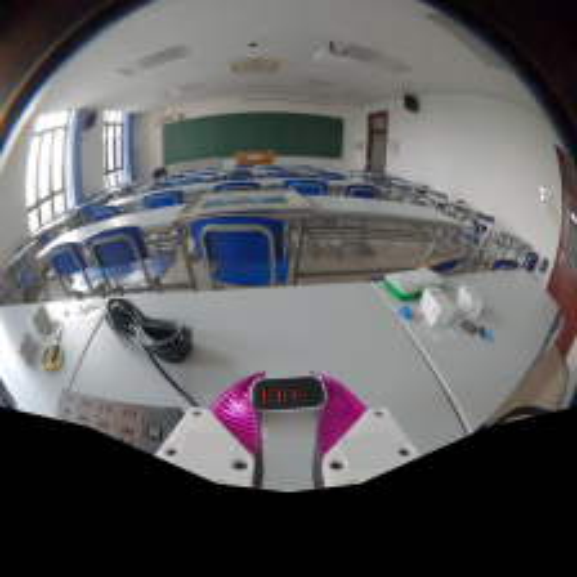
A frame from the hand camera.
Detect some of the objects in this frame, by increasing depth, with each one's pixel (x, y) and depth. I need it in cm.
1. coiled black cable: [158, 338], 29.7 cm
2. white box: [434, 302], 37.1 cm
3. white box: [467, 300], 38.4 cm
4. blue chair: [449, 264], 57.0 cm
5. blue chair: [124, 251], 85.7 cm
6. blue chair: [235, 251], 87.7 cm
7. blue chair: [173, 197], 159.7 cm
8. blue chair: [300, 186], 171.3 cm
9. blue chair: [359, 189], 179.0 cm
10. wooden podium: [243, 158], 461.7 cm
11. green chalkboard: [225, 135], 508.5 cm

